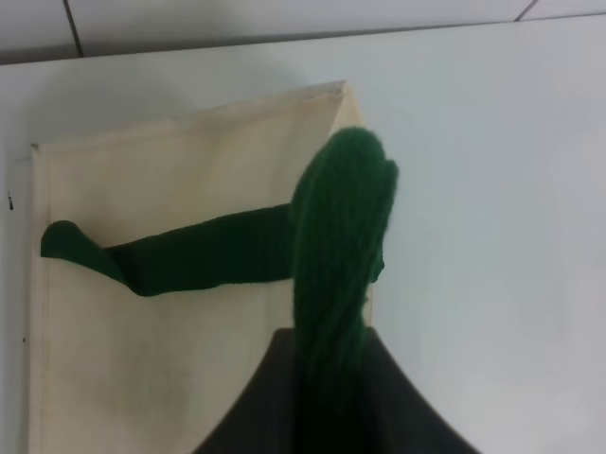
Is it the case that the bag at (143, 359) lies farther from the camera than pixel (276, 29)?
no

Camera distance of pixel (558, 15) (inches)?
about 21.5 in

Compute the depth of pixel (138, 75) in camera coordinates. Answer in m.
about 0.450 m

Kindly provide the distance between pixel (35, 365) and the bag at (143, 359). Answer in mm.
about 72 mm

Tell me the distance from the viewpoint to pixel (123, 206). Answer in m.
about 0.416 m

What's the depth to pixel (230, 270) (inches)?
about 15.0 in

